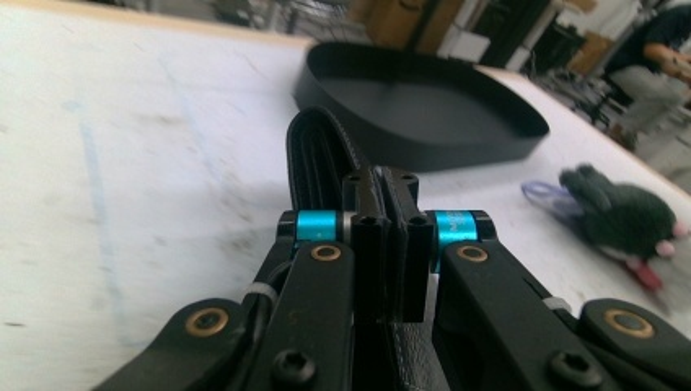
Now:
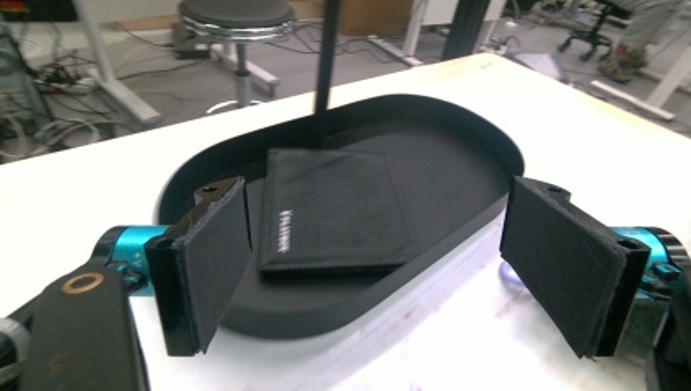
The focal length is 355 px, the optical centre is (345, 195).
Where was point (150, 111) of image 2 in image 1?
hidden
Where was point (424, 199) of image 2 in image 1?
[471, 132]
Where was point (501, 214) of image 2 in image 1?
[524, 160]
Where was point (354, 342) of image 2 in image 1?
[424, 183]
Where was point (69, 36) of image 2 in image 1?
out of view
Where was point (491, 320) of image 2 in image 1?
[514, 206]
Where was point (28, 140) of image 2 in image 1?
hidden
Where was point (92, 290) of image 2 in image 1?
on the gripper
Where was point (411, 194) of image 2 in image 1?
[462, 127]
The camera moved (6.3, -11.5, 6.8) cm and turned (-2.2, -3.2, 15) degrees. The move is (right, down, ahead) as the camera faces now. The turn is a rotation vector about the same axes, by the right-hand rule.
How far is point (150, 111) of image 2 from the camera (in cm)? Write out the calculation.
Same point in image 1: hidden, so can't triangulate
Estimated depth ≈ 134.9 cm
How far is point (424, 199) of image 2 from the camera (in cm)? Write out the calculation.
Same point in image 1: (471, 132)
Lens distortion: small
With the camera's turn undone = (471, 132) rotated by (2.2, 3.2, -15) degrees = (472, 82)
Disparity in y = 82 − 199 = -117 px
Pixels from centre = 82 − 195 = -113 px
Depth = (focal length × move down − pixels from centre × move ahead) ÷ disparity = (355 × (-11.5) − (-113) × 6.8) ÷ (-117) = (-4082.5 − (-768.4)) ÷ (-117) = -3314.1 ÷ (-117) = 28.3 cm
